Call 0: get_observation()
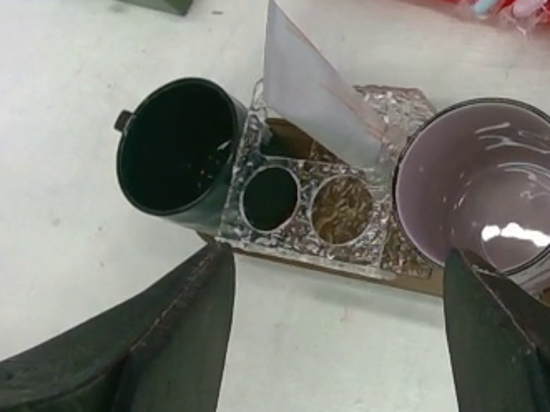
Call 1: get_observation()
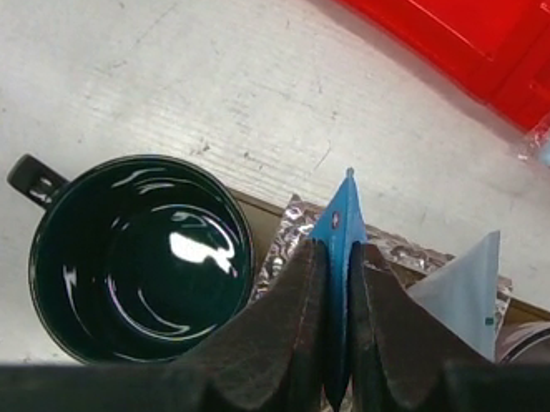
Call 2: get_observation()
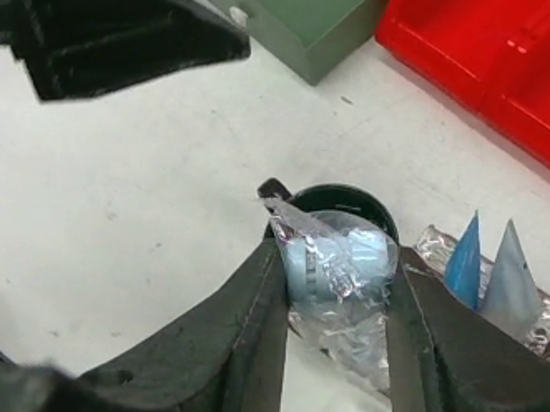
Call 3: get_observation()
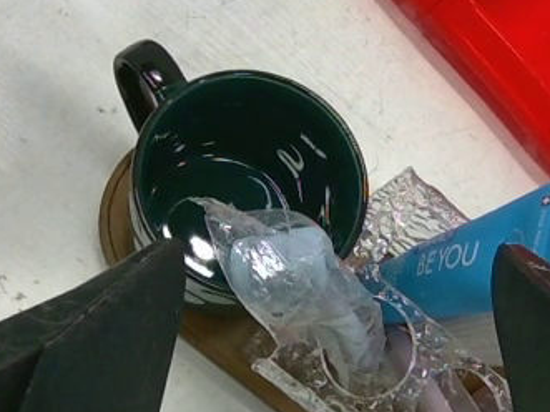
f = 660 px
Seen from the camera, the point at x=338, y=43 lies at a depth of 397 millimeters.
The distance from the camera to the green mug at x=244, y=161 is 319 millimeters.
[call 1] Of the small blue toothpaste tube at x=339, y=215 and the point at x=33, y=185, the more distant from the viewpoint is the point at x=33, y=185.
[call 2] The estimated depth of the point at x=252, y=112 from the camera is 605 millimeters.
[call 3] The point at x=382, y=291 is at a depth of 251 millimeters.
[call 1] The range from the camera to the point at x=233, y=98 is 392 millimeters.
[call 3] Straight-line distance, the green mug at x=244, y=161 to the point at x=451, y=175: 142 millimeters.
